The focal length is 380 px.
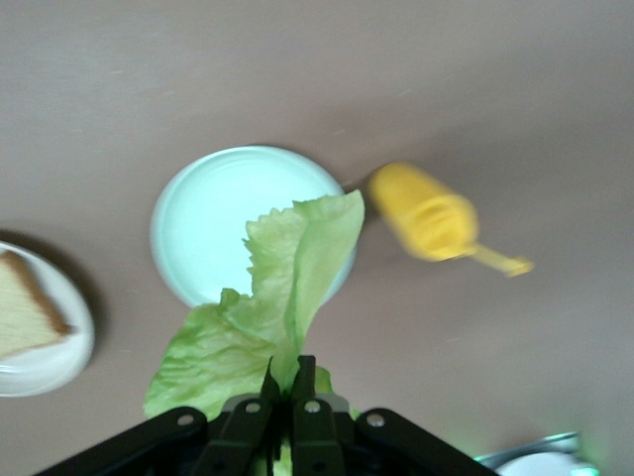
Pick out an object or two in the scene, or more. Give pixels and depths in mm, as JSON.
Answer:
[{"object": "yellow squeeze bottle", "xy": [428, 214], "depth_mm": 267}]

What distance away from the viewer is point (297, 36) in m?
0.345

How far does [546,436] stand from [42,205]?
0.746 meters

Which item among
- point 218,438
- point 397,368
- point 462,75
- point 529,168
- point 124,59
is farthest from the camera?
point 397,368

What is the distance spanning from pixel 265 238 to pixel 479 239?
0.333 meters

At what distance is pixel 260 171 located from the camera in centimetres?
38.1

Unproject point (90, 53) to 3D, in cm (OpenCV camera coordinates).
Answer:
(-20.3, -16.5, 33.7)

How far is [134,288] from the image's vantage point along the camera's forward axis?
42.9 cm

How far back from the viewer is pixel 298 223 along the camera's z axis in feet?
0.580

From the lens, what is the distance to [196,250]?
0.407 m

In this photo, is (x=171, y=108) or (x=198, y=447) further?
(x=171, y=108)

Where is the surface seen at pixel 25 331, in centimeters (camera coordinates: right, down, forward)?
(-32.1, 10.0, 41.4)

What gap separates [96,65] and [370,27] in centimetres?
25.0

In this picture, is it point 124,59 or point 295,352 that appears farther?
point 124,59

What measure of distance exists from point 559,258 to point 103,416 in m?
0.610

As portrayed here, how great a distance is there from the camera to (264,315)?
15.9 centimetres

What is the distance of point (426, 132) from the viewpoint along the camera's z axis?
387 millimetres

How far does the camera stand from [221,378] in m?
0.142
